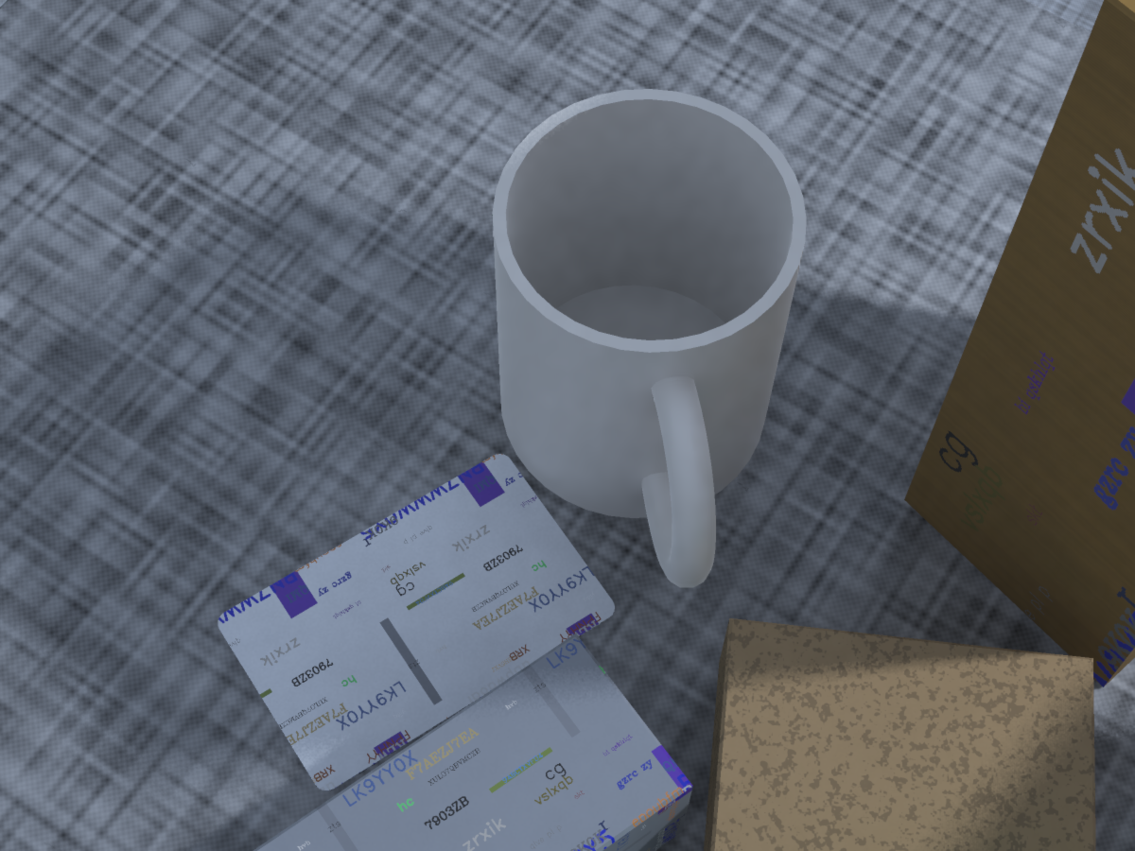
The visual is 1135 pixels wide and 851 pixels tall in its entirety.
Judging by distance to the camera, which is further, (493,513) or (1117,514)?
(493,513)

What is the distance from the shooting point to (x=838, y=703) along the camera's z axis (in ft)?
1.42

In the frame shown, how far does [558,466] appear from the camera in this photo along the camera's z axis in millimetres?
474

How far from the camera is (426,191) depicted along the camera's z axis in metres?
0.53

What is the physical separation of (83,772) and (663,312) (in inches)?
7.50

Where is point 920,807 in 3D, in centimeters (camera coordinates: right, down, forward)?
(7.9, 8.5, 42.1)

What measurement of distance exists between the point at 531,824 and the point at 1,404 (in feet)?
0.63

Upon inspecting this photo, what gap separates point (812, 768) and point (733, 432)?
8.5cm

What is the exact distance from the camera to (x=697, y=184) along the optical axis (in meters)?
0.47

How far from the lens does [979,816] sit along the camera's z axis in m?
0.42

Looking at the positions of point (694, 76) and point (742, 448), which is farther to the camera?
point (694, 76)

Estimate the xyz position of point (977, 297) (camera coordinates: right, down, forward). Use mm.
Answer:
(112, -35, 518)

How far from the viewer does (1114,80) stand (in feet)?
1.06

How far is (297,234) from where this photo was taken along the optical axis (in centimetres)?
52.5

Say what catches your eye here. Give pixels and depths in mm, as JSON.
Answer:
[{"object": "mug", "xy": [644, 264], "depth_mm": 504}]

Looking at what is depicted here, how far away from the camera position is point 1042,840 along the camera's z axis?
16.46 inches

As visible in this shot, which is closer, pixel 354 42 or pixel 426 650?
pixel 426 650

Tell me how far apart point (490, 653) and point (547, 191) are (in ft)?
0.38
